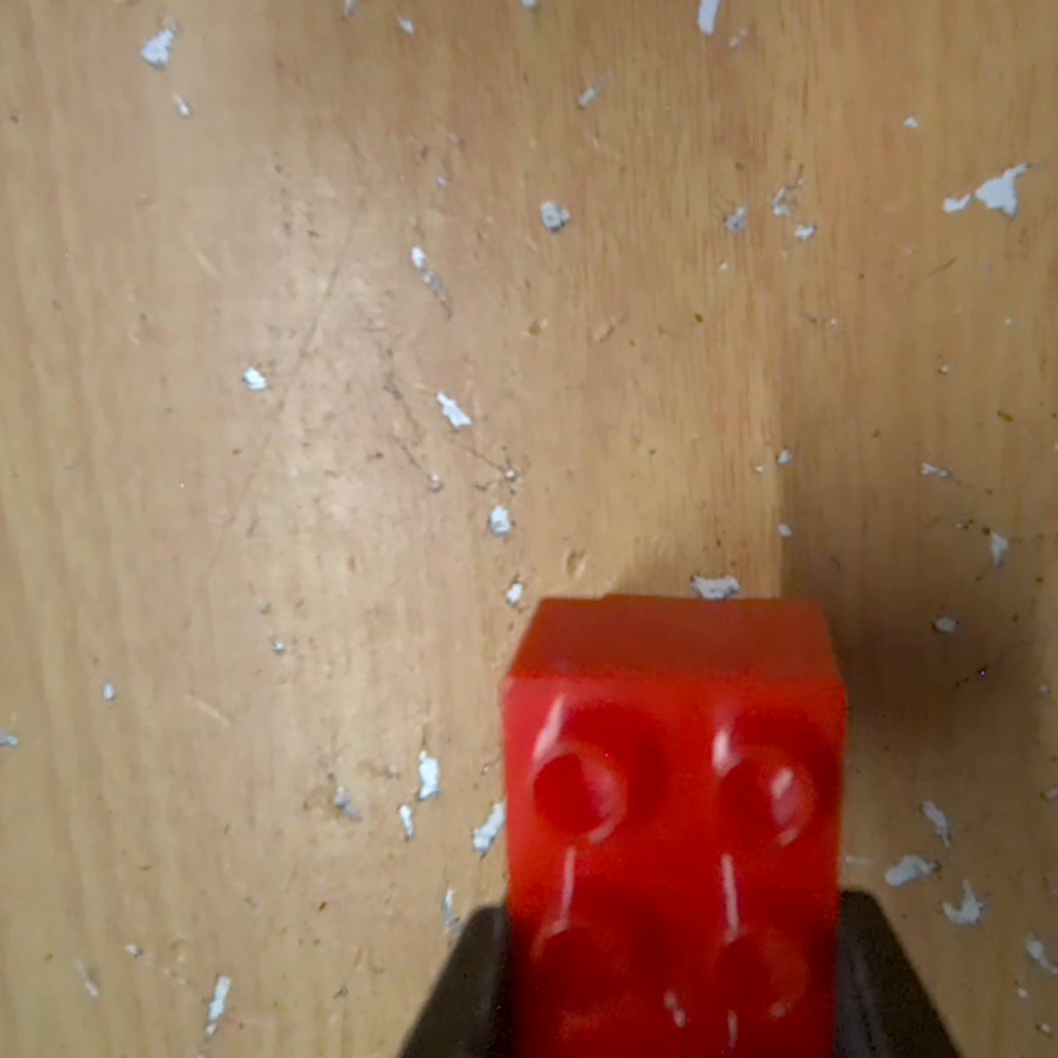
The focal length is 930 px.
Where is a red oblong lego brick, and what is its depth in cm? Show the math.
Position in the image: (674, 710)
Opposite edges: (515, 929), (834, 929)
Size in pixels = 834 - 515 = 319 px
True size ≈ 2.8 cm
Depth = focal length · true size / size in pixels = 930 · 2.8 / 319 = 8.2 cm
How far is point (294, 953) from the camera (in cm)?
17.4
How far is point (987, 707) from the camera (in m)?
0.158
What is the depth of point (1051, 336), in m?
0.151
